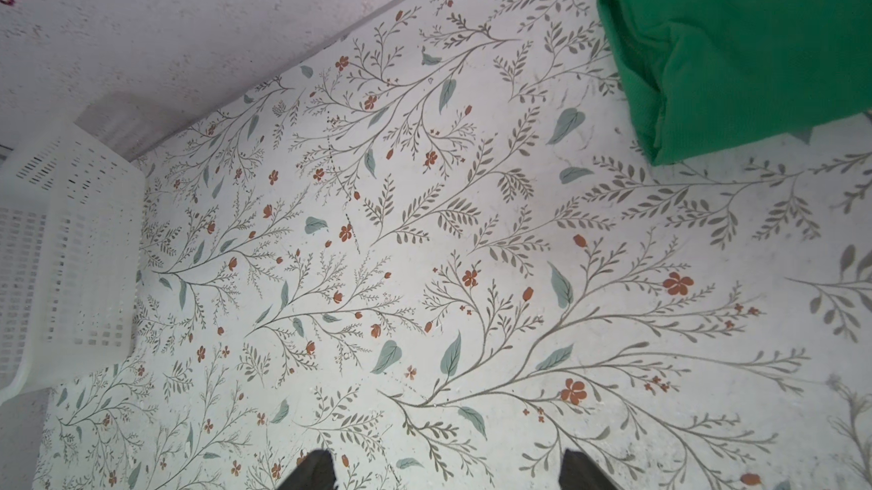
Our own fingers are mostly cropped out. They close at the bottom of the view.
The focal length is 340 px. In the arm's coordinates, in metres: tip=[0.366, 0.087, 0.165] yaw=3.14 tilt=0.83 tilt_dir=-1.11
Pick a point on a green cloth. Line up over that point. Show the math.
Green cloth: at (743, 65)
Spot straight below the gripper: (544, 412)
Offset right in the image ≈ 0.131 m
Offset up in the image ≈ 0.182 m
Image right, in the arm's axes = (cos(yaw), sin(yaw)) = (cos(3.14), sin(3.14)) = (-1.000, 0.002)
Image up, in the arm's axes = (-sin(yaw), cos(yaw)) = (-0.002, -1.000)
Move = offset right * image right + offset up * image up = 0.131 * (-1.000, 0.002) + 0.182 * (-0.002, -1.000) = (-0.131, -0.182) m
New position = tip + move = (0.366, 0.087) + (-0.131, -0.182) = (0.235, -0.095) m
Distance to move = sqrt((-0.131)^2 + (-0.182)^2) = 0.224 m
Lined up to begin with (within 0.02 m)? 0.224 >= 0.02, so no
